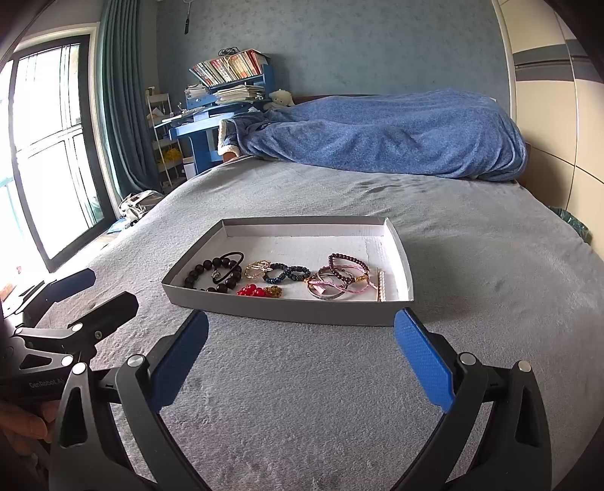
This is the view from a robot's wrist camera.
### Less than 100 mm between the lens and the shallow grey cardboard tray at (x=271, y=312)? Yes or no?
No.

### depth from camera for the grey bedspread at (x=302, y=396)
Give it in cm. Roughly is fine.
17 cm.

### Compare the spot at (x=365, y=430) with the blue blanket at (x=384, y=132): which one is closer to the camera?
The spot at (x=365, y=430).

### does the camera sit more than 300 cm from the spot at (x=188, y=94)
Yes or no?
No.

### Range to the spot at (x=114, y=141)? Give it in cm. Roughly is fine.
129 cm.

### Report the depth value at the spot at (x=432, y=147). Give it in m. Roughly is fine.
0.72 m.

